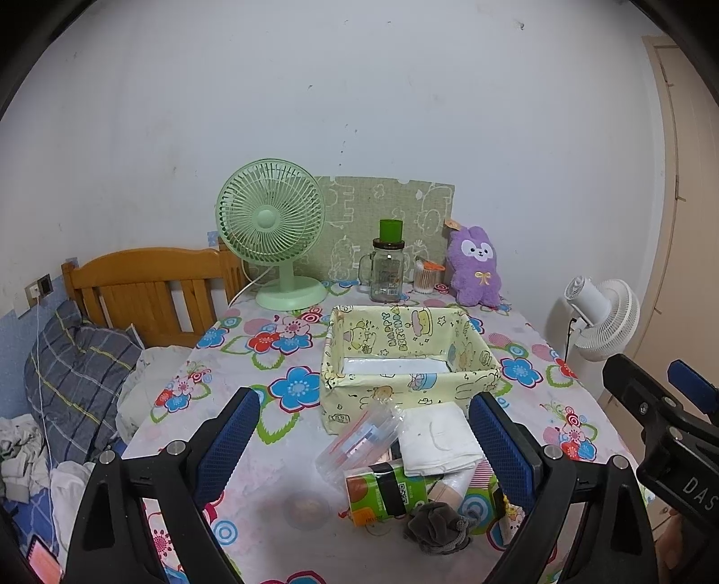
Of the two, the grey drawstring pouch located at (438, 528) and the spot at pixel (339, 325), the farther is the spot at pixel (339, 325).
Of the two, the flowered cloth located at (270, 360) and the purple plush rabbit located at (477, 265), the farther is the purple plush rabbit.
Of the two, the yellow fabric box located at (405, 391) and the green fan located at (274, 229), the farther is the green fan.
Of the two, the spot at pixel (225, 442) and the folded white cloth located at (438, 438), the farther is the folded white cloth located at (438, 438).
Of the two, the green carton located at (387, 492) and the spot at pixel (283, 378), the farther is the spot at pixel (283, 378).
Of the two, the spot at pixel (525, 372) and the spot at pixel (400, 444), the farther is the spot at pixel (525, 372).
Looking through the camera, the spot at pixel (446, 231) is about 0.706 m away.
